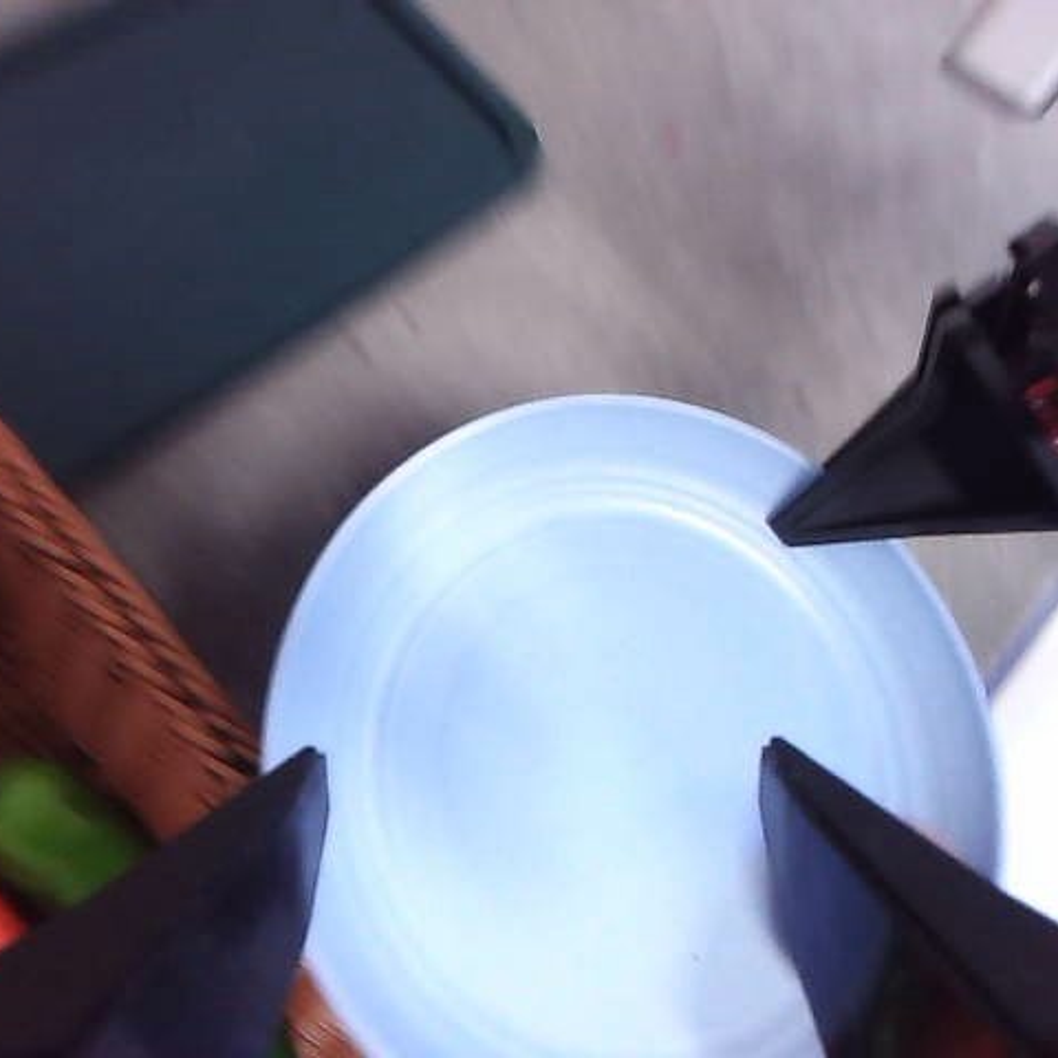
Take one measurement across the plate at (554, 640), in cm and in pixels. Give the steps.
Real size: about 18.9 cm
Edges: (267, 727), (986, 727)
Size in pixels = 986 - 267 = 719 px
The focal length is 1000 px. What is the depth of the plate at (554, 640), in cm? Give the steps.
Distance from the camera = focal length * real size / size in pixels = 1000 * 18.9 / 719 = 26.3 cm
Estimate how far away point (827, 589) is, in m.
0.296
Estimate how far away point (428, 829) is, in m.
0.256
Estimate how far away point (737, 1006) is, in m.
0.259
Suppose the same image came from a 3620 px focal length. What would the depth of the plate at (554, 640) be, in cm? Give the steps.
Distance from the camera = focal length * real size / size in pixels = 3620 * 18.9 / 719 = 95.2 cm
